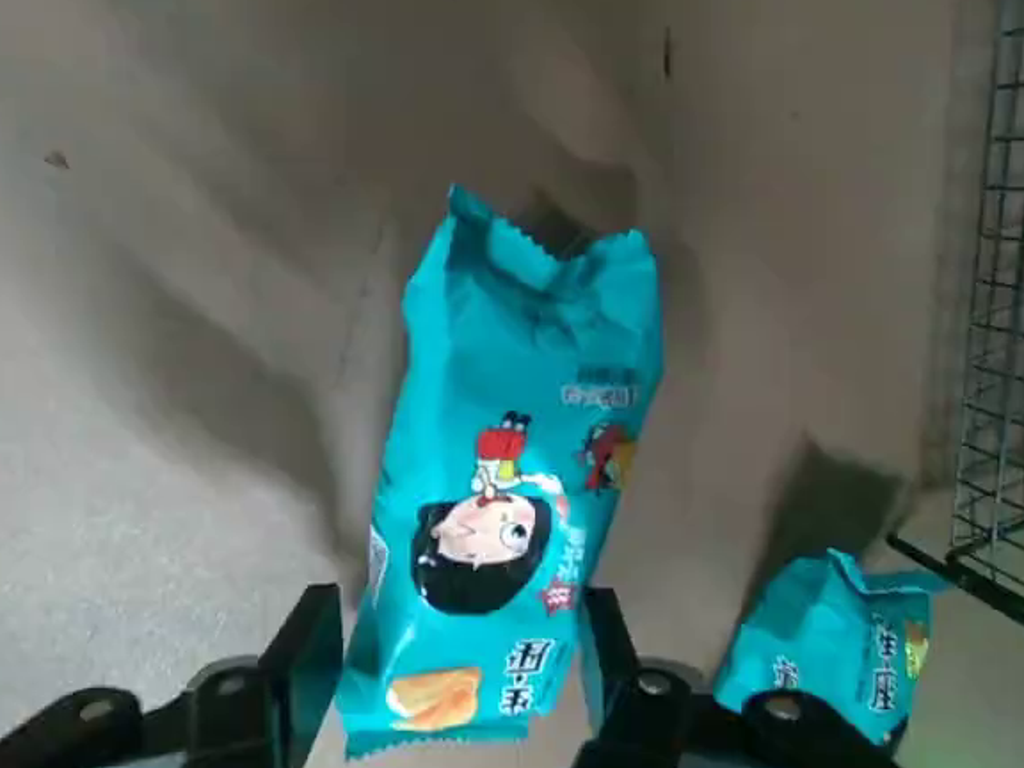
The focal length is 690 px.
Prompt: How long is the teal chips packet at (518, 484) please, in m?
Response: It measures roughly 0.105 metres.

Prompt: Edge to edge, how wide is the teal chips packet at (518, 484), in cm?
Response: About 4.9 centimetres across.

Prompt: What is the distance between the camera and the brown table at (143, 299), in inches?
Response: The depth is 5.5 inches.

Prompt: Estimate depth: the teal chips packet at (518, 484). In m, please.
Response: I'd say 0.133 metres.

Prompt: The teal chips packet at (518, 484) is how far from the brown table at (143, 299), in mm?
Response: It comes to 84 millimetres.

